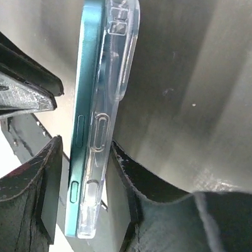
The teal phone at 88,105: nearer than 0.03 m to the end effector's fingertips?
no
